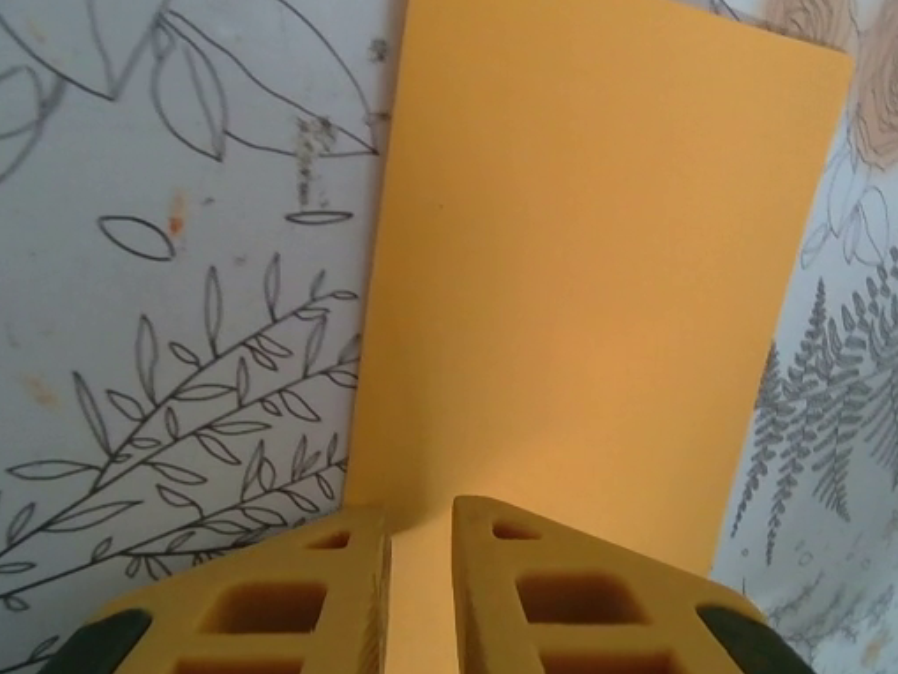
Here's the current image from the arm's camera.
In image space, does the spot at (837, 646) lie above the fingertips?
No.

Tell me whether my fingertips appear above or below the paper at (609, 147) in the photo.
In the photo, the fingertips are below the paper at (609, 147).

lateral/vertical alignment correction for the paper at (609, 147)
The move is 26 mm to the right and 46 mm up.

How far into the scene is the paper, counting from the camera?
Estimated at 97 mm.

